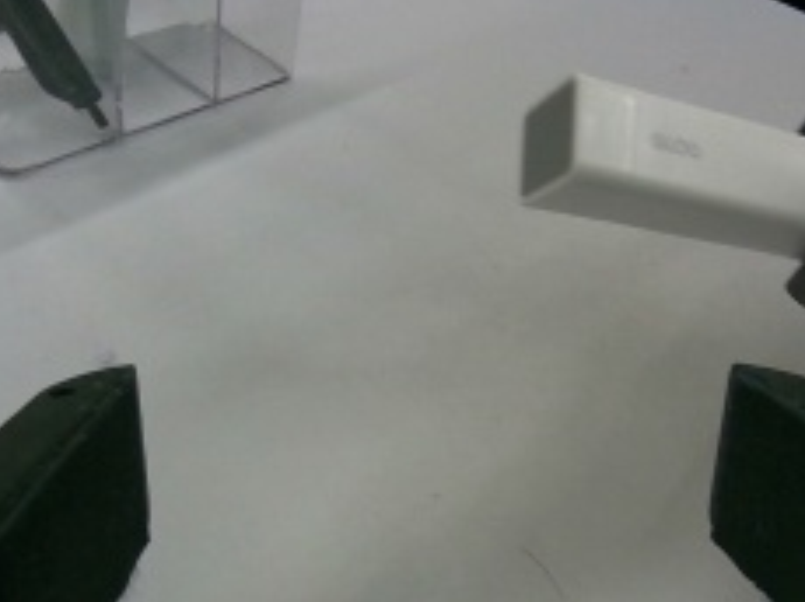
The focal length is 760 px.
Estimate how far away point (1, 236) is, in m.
0.220
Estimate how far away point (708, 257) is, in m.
0.275
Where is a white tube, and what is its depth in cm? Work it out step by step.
Location: (726, 166)
Endpoints: (727, 243), (754, 123)
Span in pixels = √((754 - 727)² + (243 - 123)²) = 123 px
True span ≈ 2.3 cm
Depth = focal length · true span / span in pixels = 760 · 2.3 / 123 = 14.2 cm
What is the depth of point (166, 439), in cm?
18.3
